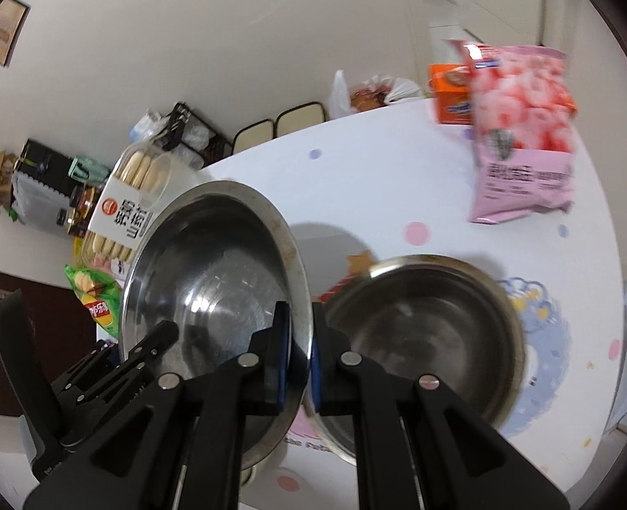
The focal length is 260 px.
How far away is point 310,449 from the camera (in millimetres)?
223

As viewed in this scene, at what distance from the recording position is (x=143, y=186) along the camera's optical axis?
10.18 inches

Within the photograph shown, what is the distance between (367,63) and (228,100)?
0.55 m

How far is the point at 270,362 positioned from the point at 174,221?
13.4cm

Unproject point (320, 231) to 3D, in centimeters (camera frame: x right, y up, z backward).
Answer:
(0.8, 2.6, -27.3)

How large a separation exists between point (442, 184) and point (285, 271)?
0.670ft

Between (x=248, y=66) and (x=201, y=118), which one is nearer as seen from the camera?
(x=248, y=66)

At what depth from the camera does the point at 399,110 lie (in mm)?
263

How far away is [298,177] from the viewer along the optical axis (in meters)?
0.30

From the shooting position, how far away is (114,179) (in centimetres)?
25.0

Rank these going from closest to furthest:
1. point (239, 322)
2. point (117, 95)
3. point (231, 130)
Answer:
1. point (239, 322)
2. point (117, 95)
3. point (231, 130)

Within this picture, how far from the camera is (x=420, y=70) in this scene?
2.328 ft

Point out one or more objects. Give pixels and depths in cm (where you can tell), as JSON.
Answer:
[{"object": "table", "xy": [370, 184], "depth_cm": 26.2}, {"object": "orange box", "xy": [449, 92], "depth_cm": 18.8}, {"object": "pink snack bag", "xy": [520, 138]}]

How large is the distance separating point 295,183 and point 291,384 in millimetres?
250

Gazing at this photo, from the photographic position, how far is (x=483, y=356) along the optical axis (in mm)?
171

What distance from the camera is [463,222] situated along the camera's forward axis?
0.705 feet

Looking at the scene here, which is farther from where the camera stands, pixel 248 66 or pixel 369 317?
pixel 248 66

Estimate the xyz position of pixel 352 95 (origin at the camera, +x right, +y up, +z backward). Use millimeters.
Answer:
(161, 614, -846)
